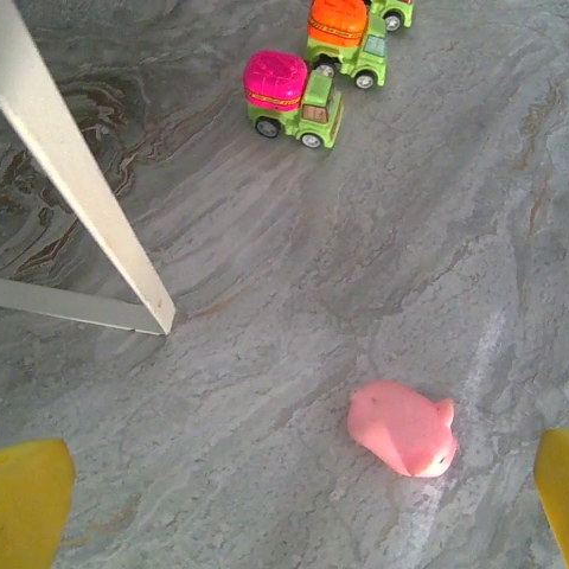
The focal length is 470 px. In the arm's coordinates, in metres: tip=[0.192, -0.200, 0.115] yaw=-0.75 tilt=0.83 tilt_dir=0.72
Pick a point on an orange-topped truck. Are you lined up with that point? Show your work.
Orange-topped truck: pixel (346, 40)
Going straight down, the gripper lands at: (273, 464)
Offset right in the image ≈ 0.033 m
Offset up in the image ≈ 0.204 m
Image right, in the arm's axes = (cos(yaw), sin(yaw)) = (cos(-0.75), sin(-0.75)) = (0.732, -0.682)
Image up, in the arm's axes = (-sin(yaw), cos(yaw)) = (0.682, 0.732)
Move = offset right × image right + offset up × image up = 0.033 × (0.732, -0.682) + 0.204 × (0.682, 0.732) = (0.163, 0.127) m
New position = tip + move = (0.192, -0.200) + (0.163, 0.127) = (0.355, -0.073) m
Distance to move = √(0.163² + 0.127²) = 0.207 m
Lined up (within 0.02 m)? 0.207 ≥ 0.02, so no
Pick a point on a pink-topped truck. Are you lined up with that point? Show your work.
Pink-topped truck: pixel (292, 98)
Going straight down, the gripper lands at: (273, 464)
Offset right in the image ≈ 0.004 m
Offset up in the image ≈ 0.161 m
Image right, in the arm's axes = (cos(yaw), sin(yaw)) = (cos(-0.75), sin(-0.75)) = (0.732, -0.682)
Image up, in the arm's axes = (-sin(yaw), cos(yaw)) = (0.682, 0.732)
Move = offset right × image right + offset up × image up = 0.004 × (0.732, -0.682) + 0.161 × (0.682, 0.732) = (0.113, 0.115) m
New position = tip + move = (0.192, -0.200) + (0.113, 0.115) = (0.305, -0.085) m
Distance to move = √(0.113² + 0.115²) = 0.161 m
Lined up (within 0.02 m)? 0.161 ≥ 0.02, so no
